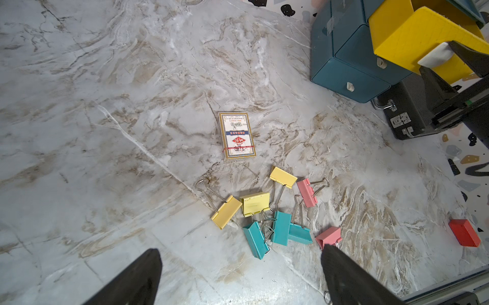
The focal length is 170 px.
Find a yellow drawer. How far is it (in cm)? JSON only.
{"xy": [411, 26], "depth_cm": 25.1}
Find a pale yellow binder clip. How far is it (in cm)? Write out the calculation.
Location: (223, 215)
Endpoints: (195, 187), (232, 216)
Size in pixels = sqrt((232 - 195)^2 + (216 - 187)^2) = 47 px
True size: about 7.7 cm
Depth = focal length * true size / size in pixels = 170 * 7.7 / 47 = 27.9 cm
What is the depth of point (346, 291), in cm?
7.4
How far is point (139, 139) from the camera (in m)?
0.283
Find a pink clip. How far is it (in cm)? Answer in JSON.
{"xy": [330, 237], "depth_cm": 32.4}
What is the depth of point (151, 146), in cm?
28.6
